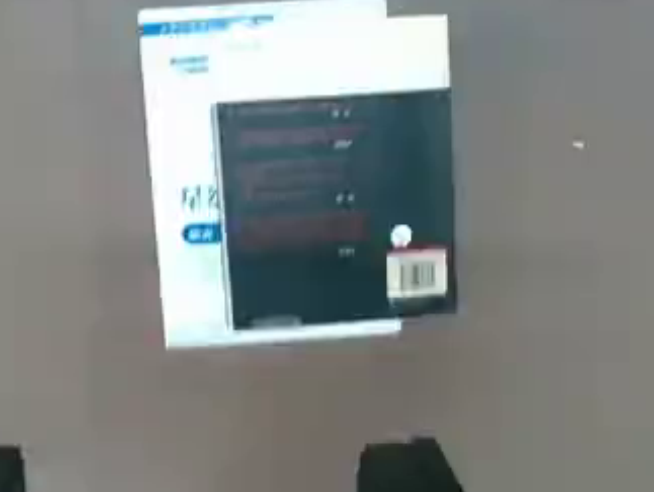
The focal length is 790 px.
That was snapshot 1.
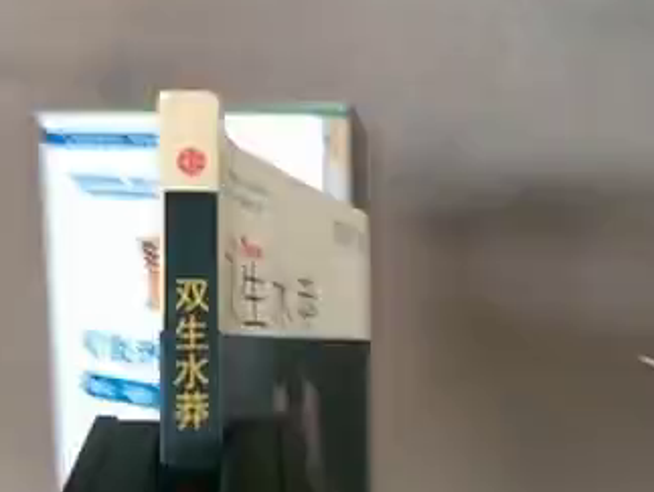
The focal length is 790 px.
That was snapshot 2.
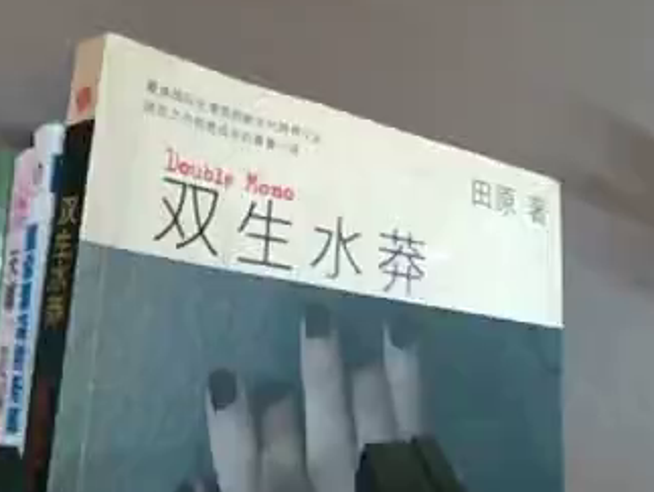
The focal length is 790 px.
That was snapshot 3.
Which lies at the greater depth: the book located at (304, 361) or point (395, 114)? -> point (395, 114)
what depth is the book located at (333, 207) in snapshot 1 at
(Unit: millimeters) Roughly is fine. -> 552 mm
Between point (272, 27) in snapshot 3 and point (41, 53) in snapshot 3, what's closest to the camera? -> point (41, 53) in snapshot 3
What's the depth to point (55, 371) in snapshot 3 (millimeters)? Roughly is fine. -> 164 mm
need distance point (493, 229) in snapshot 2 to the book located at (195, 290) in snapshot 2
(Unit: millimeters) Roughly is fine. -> 282 mm
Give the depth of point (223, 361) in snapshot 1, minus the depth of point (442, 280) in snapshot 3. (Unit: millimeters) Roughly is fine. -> 379 mm
